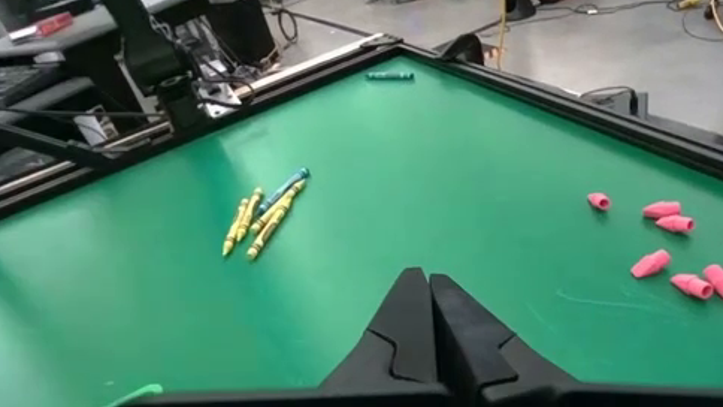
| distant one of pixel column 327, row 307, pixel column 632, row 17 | pixel column 632, row 17 |
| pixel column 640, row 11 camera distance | 3181 millimeters |
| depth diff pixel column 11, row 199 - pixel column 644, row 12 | -2402 millimeters |
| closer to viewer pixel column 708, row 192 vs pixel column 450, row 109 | pixel column 708, row 192 |
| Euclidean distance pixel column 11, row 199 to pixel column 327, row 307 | 600 millimeters |
